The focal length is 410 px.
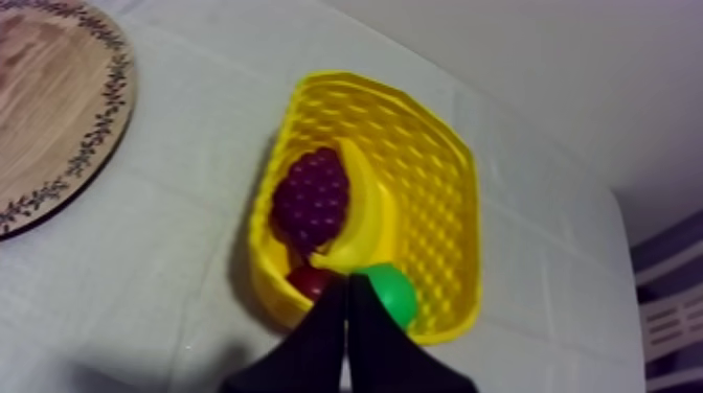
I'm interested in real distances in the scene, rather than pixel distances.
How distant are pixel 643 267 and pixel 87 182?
1.416 meters

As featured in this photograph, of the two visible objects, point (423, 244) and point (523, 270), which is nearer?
point (423, 244)

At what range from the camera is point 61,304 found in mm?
232

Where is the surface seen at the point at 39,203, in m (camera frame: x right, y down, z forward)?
(-0.252, 0.004, 0.243)

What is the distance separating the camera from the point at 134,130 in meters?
0.324

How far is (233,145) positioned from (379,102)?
5.58 inches

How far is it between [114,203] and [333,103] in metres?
0.210

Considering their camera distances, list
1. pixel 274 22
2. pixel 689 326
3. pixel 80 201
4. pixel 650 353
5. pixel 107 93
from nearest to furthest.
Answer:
1. pixel 80 201
2. pixel 107 93
3. pixel 274 22
4. pixel 689 326
5. pixel 650 353

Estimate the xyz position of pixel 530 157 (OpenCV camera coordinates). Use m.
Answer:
(0.269, -0.065, 0.609)

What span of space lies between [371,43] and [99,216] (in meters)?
0.420

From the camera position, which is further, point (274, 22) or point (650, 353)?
point (650, 353)

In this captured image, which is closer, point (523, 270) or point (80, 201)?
point (80, 201)

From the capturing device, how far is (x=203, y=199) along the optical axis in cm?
33.1

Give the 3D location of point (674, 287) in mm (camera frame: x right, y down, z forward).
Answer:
(974, 283, 974)

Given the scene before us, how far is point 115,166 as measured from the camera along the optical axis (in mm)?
301

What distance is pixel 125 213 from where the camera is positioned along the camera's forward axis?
0.290 meters

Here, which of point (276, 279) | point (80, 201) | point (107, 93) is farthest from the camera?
point (107, 93)

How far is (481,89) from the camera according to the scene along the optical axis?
624mm

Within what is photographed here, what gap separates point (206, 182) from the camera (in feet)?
1.113

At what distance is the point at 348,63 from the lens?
19.73 inches

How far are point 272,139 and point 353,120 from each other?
0.082 meters

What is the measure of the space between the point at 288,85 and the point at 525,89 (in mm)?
396

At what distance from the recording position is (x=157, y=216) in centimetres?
30.3
